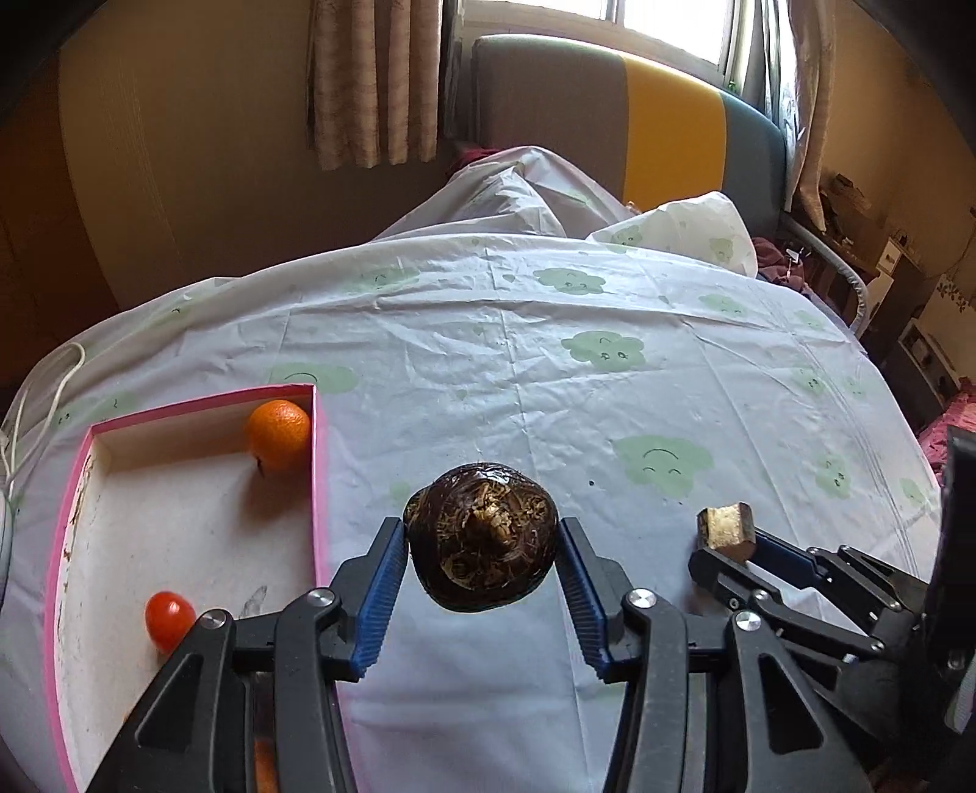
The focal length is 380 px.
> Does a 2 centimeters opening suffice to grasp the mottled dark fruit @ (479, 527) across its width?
No.
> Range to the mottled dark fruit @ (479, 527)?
4.0 inches, roughly.
